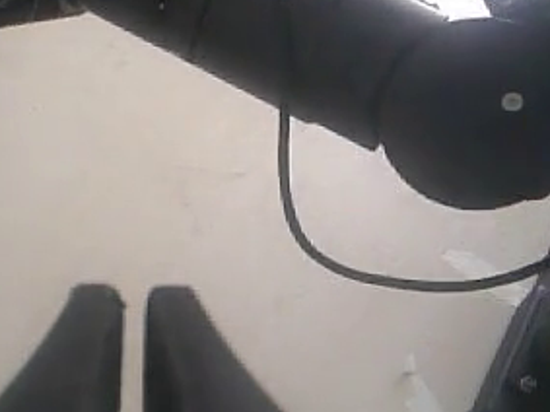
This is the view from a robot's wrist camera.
How far apart are point [171, 72] and point [432, 337] in real space, point to point? I need it in mm. Roughly is fine. 249
Camera-to-point [171, 72] range? I need it in mm. Roughly is fine. 671
Is point [4, 306] at a shallower depth than point [432, 337]? Return a boolean. True
please estimate depth for point [360, 181]
I need it in mm. Roughly is fine. 662
